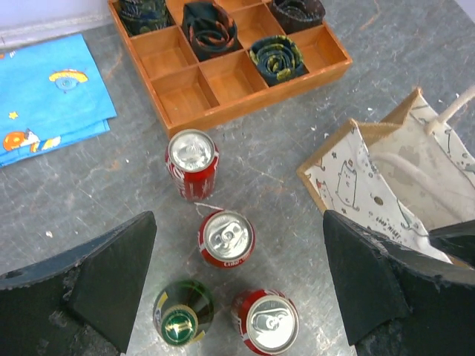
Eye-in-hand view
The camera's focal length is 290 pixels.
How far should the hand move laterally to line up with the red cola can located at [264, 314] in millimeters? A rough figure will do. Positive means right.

25

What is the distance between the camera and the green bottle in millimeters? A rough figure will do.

218

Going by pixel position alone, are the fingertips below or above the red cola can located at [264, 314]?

above

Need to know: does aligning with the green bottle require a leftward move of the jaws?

yes

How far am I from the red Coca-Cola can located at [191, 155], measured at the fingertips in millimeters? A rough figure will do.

200

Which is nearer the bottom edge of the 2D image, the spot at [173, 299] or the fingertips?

the spot at [173, 299]

